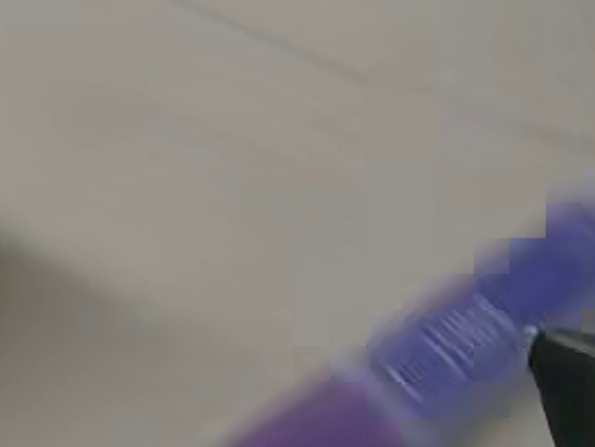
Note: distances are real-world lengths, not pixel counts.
The distance from point (488, 259) to point (403, 400) is 0.05 m.
The distance between the lens and point (488, 259) is 0.22 m.
From the lens, point (344, 371) is about 0.20 m away.
